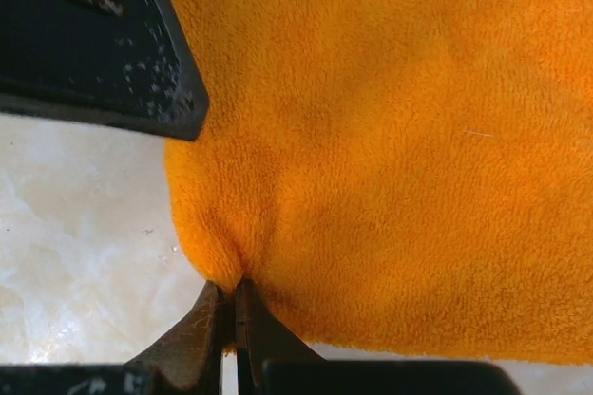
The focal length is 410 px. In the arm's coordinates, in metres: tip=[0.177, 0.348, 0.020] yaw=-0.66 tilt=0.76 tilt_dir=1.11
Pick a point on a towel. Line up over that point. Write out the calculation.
Towel: at (407, 180)
Going straight down, the gripper lands at: (235, 287)
Offset right in the picture ≈ 0.056 m
Offset up in the picture ≈ 0.039 m
Picture right, in the arm's axes = (cos(yaw), sin(yaw)) = (cos(-0.66), sin(-0.66)) = (0.790, -0.613)
Picture up, in the arm's axes = (-sin(yaw), cos(yaw)) = (0.613, 0.790)
Move = offset right · picture right + offset up · picture up = 0.056 · (0.790, -0.613) + 0.039 · (0.613, 0.790) = (0.068, -0.004) m
Target = tip + move = (0.177, 0.348) + (0.068, -0.004) = (0.245, 0.344) m
Distance to move = √(0.068² + (-0.004)²) = 0.068 m
Lined up already (within 0.02 m)? 0.068 ≥ 0.02, so no
